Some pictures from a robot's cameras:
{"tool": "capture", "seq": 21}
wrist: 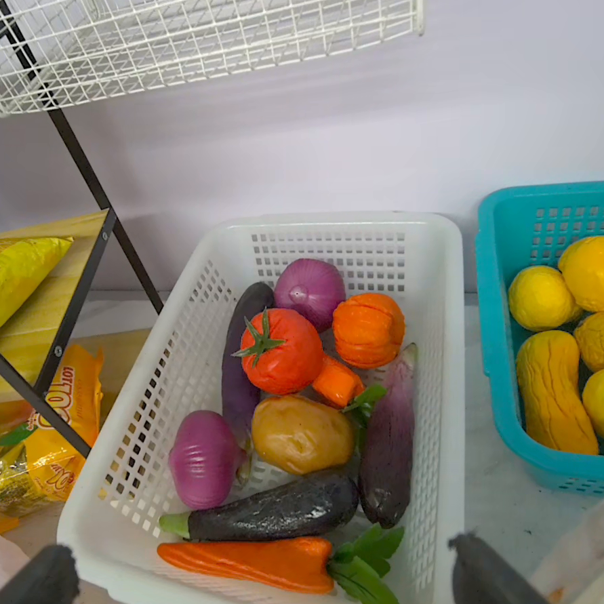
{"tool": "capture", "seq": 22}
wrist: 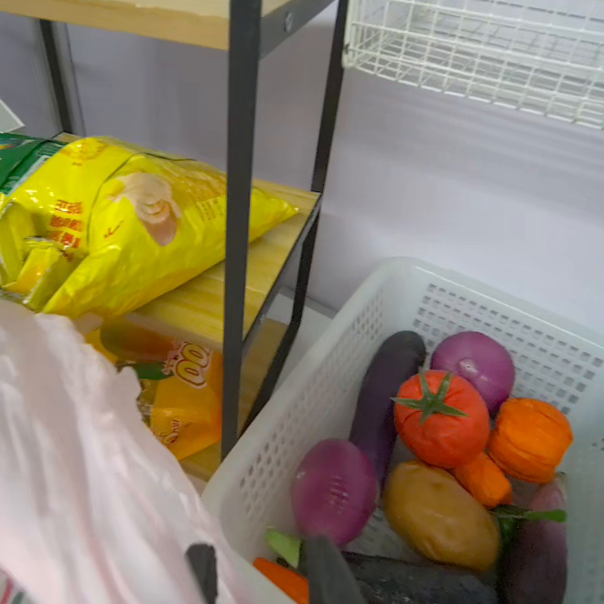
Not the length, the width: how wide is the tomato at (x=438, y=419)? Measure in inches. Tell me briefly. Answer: About 3 inches, judging by the image.
